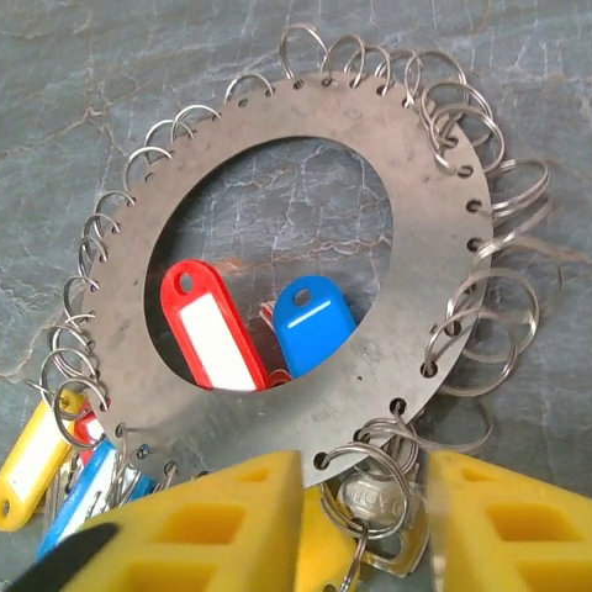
Using clock directions with 12 straight ahead, is the dangling yellow-tagged key seen at (41, 449) nearer 3 o'clock or 9 o'clock for someone behind the camera facing the same way?
9 o'clock
If the photo were cut along a vertical line running between the dangling yellow-tagged key seen at (41, 449) and the blue tag seen at (312, 317), which piece would hold the dangling yellow-tagged key seen at (41, 449), the right or left one?
left
For a person facing the camera, which one is on their right, the red-tagged key seen at (213, 338) or the blue tag seen at (312, 317)?
the red-tagged key
A stop to keep the red-tagged key seen at (213, 338) from being shoved away by the gripper should go on which side of the red-tagged key seen at (213, 338), right or left, in the camera's view?
left
